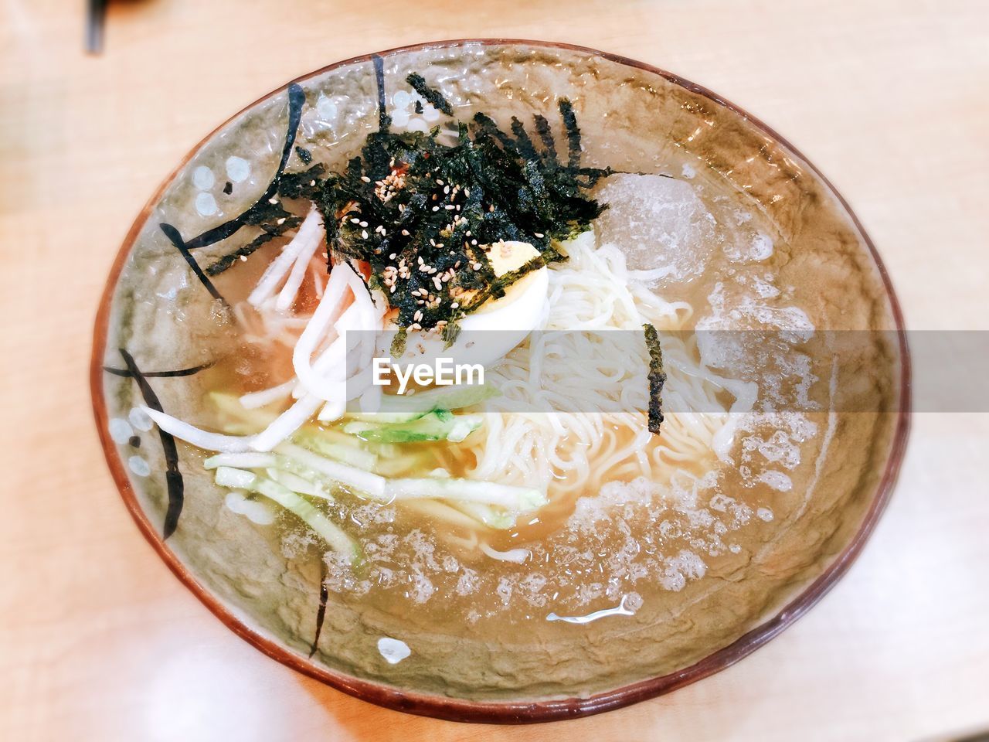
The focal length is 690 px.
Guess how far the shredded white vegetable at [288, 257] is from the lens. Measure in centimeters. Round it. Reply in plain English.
The shredded white vegetable at [288, 257] lies at roughly 18 centimeters from the camera.
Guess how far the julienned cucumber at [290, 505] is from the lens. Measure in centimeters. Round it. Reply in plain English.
The julienned cucumber at [290, 505] lies at roughly 16 centimeters from the camera.
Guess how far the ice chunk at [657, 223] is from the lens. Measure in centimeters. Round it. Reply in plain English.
The ice chunk at [657, 223] lies at roughly 19 centimeters from the camera.
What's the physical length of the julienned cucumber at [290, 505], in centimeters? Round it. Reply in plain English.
Lengthwise, the julienned cucumber at [290, 505] comes in at around 4 centimeters.
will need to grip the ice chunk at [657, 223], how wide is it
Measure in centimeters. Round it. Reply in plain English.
A gripper closing on the ice chunk at [657, 223] needs an opening of about 4 centimeters.
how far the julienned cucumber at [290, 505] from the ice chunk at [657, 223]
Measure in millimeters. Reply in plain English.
Taking depth into account, the julienned cucumber at [290, 505] and the ice chunk at [657, 223] are 120 millimeters apart.
